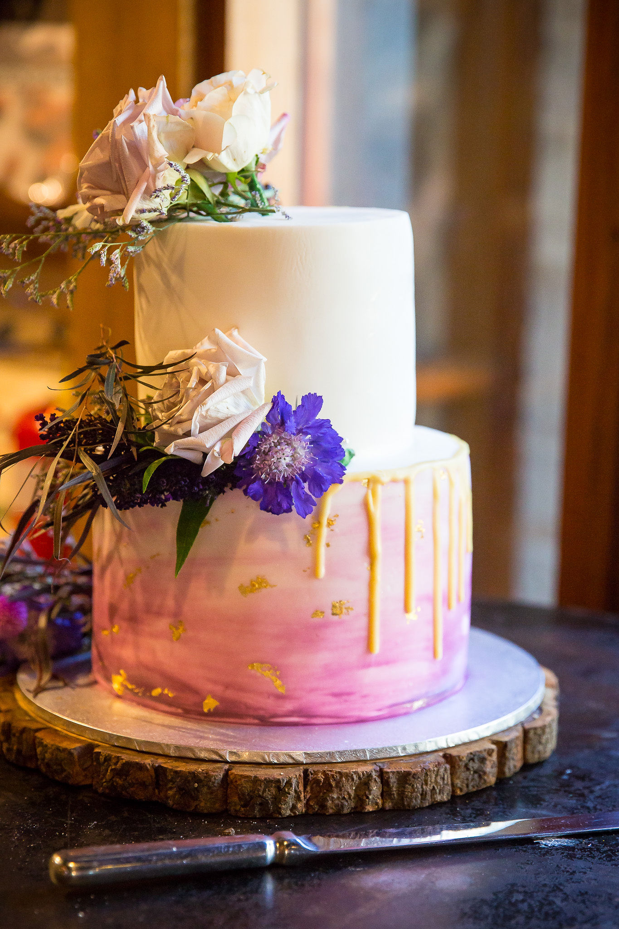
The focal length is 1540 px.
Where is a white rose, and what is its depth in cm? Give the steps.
Pixel: (210, 399)
Edges: (186, 457), (237, 333)
Size in pixels = √((237 − 186)² + (457 − 333)²) = 134 px
True size ≈ 7.2 cm
Distance from the camera = focal length × true size ÷ size in pixels = 1540 × 7.2 ÷ 134 = 82.7 cm
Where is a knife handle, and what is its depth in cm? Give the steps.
Pixel: (172, 858)
Edges: (49, 869), (314, 847)
Size in pixels = √((314 − 49)² + (869 − 847)²) = 266 px
True size ≈ 13.1 cm
Distance from the camera = focal length × true size ÷ size in pixels = 1540 × 13.1 ÷ 266 = 75.8 cm
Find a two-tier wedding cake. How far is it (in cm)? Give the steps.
Pixel: (327, 564)
Edges: (286, 720), (308, 207)
Size in pixels = √((308 − 286)² + (720 − 207)²) = 513 px
True size ≈ 28.8 cm
Distance from the camera = focal length × true size ÷ size in pixels = 1540 × 28.8 ÷ 513 = 86.5 cm
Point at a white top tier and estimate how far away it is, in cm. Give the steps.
Pixel: (297, 310)
Edges: (152, 242), (414, 365)
Size in pixels = √((414 − 152)² + (365 − 242)²) = 289 px
True size ≈ 16.2 cm
Distance from the camera = focal length × true size ÷ size in pixels = 1540 × 16.2 ÷ 289 = 86.3 cm
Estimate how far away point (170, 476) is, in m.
0.837
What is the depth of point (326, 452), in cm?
83.1
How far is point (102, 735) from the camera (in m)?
0.854
